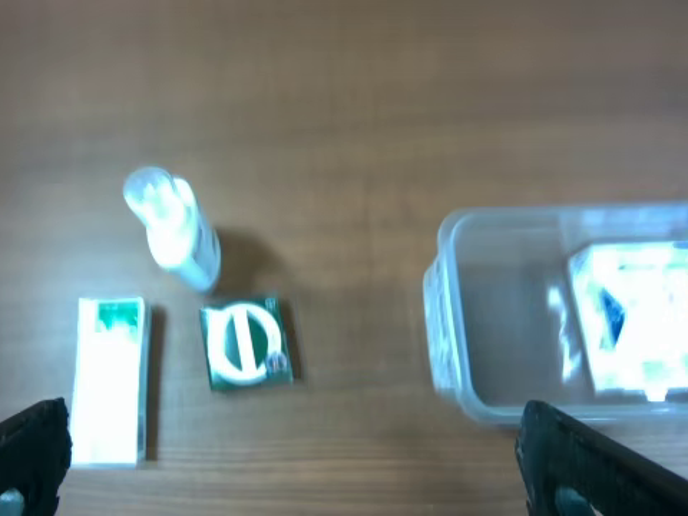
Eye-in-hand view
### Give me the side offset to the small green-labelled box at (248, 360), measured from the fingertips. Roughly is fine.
4cm left

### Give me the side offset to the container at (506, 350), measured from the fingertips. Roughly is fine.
17cm right

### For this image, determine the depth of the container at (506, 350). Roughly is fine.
37cm

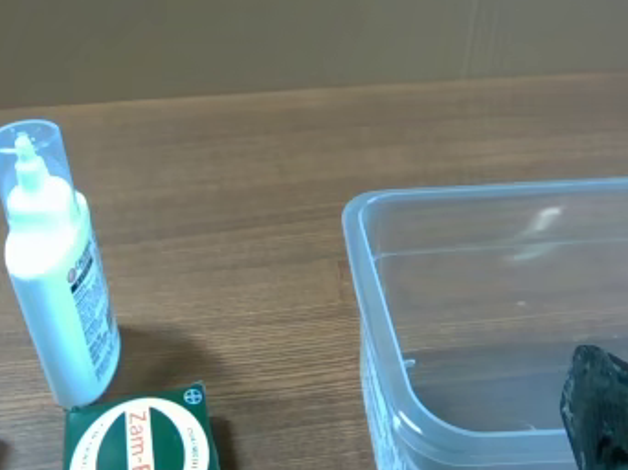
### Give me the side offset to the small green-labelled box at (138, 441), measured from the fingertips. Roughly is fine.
6cm left

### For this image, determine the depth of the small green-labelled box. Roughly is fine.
24cm

